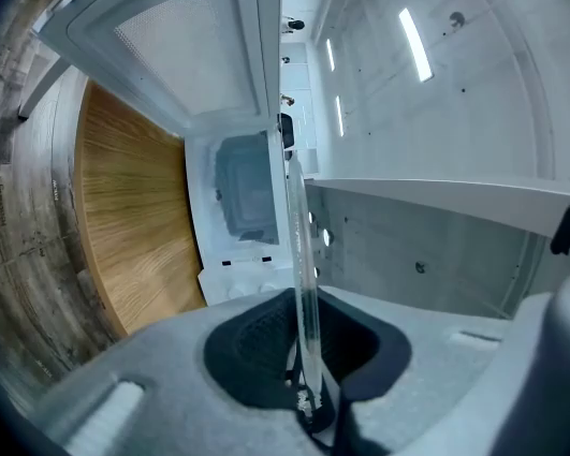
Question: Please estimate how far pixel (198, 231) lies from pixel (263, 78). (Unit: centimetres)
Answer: 35.4 cm.

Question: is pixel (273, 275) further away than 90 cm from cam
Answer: No.

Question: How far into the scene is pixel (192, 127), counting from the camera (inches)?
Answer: 11.9 in.

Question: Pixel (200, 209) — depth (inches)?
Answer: 15.0 in.

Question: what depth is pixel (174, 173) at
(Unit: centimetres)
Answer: 33.5 cm.

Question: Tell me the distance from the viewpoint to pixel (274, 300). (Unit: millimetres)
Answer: 94 mm.

